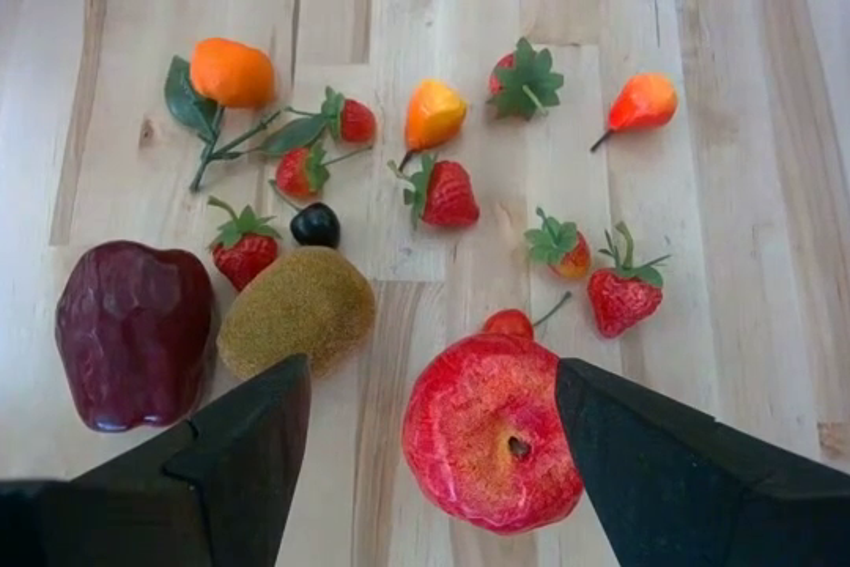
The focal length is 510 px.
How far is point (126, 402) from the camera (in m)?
0.21
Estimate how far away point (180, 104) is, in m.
0.29
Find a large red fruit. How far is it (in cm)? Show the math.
Location: (484, 438)
Edge pixels: (468, 338), (505, 533)
Apparent size = sqrt((505 - 468)^2 + (533 - 338)^2) = 198 px
Physical size: about 7.1 cm
Distance = focal length * physical size / apparent size = 510 * 7.1 / 198 = 18.3 cm
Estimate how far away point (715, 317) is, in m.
0.25
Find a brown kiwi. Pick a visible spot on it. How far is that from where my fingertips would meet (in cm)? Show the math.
Where the fingertips would meet: at (435, 377), depth: about 11.0 cm
Brown kiwi: at (301, 309), depth: about 21.2 cm
Ahead = object depth - fingertip depth = 21.2 - 11.0 = 10.2 cm
Right of the fingertips: about -4.6 cm
Down from the fingertips: about -1.0 cm
Total distance = sqrt(ahead^2 + right^2 + down^2) = sqrt(10.2^2 + (-4.6)^2 + (-1.0)^2) = 11.2 cm
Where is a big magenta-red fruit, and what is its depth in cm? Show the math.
Location: (137, 301)
Edge pixels: (135, 243), (135, 426)
Apparent size = 426 - 243 = 183 px
Physical size: about 7.7 cm
Distance = focal length * physical size / apparent size = 510 * 7.7 / 183 = 21.5 cm
